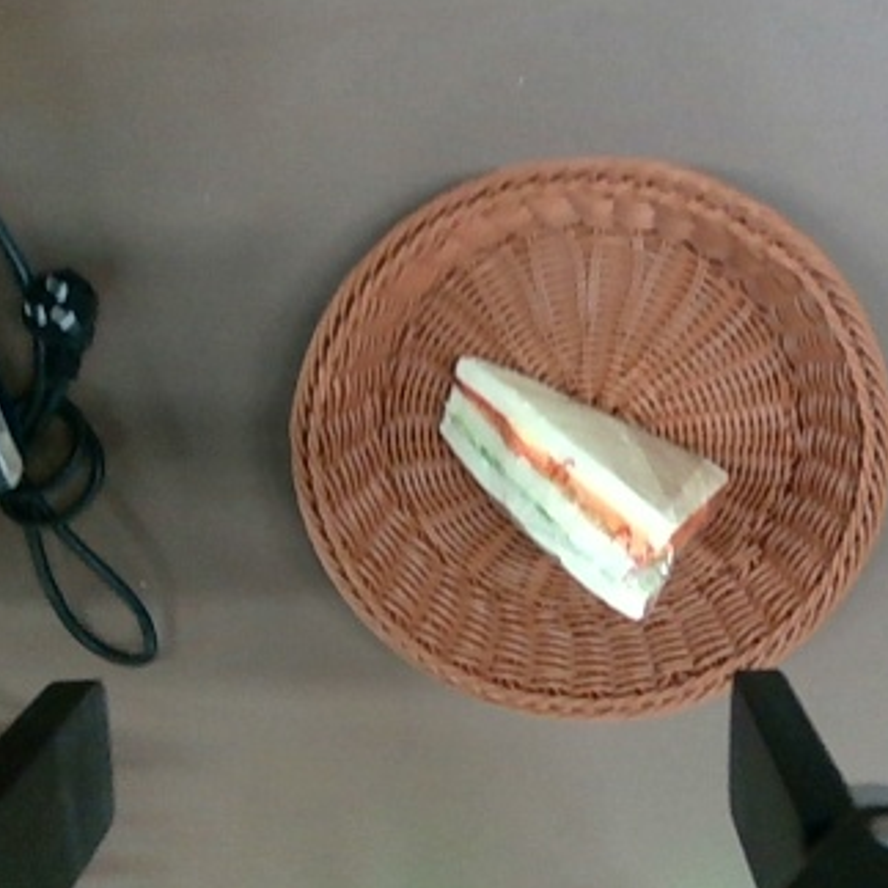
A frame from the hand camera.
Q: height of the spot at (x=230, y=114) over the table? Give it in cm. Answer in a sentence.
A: Its height is 0.0 centimeters.
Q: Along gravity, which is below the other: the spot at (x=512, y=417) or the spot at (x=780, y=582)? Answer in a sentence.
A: The spot at (x=780, y=582) is lower.
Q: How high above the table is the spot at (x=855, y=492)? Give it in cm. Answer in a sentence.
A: Its height is 5.0 centimeters.
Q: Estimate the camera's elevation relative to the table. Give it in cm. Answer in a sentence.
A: The camera is at 53.8 centimeters.
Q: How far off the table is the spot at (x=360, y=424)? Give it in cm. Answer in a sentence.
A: Its height is 2.4 centimeters.
